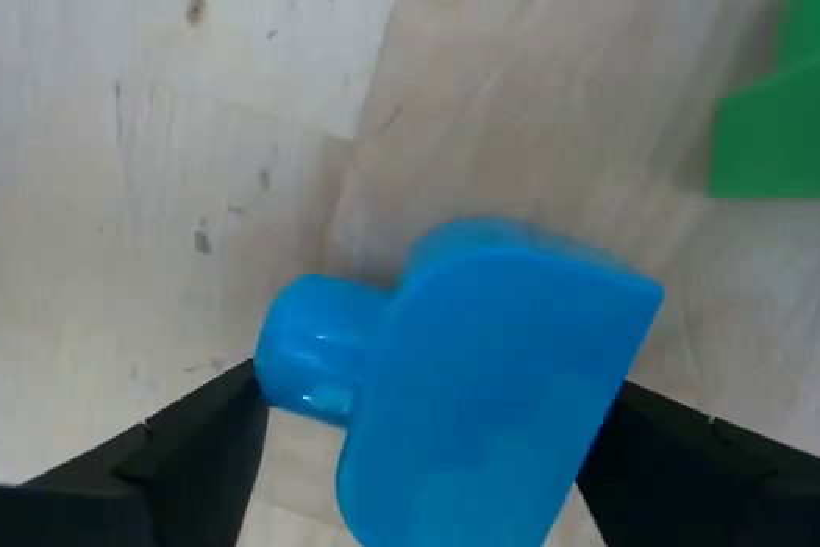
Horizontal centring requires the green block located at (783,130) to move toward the left.
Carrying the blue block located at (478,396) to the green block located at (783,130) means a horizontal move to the right in the frame.
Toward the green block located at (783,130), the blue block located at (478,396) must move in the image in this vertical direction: up.
